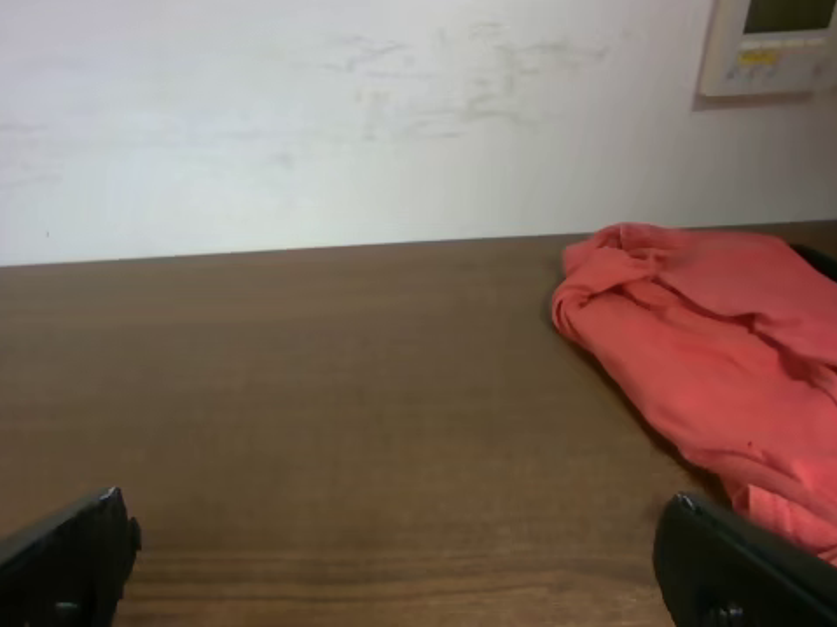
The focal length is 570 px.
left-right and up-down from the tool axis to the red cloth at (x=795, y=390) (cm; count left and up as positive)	(-25.6, -12.4)
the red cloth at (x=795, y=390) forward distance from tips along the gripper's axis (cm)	23.6
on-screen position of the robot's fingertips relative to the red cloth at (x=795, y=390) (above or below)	below
